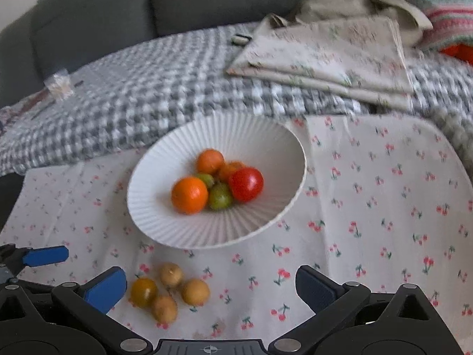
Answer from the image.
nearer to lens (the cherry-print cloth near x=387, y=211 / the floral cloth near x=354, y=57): cherry-print cloth
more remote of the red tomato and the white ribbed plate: white ribbed plate
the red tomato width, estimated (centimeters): 3.7
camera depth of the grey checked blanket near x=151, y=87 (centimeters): 43.8
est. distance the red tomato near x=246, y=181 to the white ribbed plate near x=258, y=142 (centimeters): 8.6
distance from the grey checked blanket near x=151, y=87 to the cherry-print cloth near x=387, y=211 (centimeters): 42.4
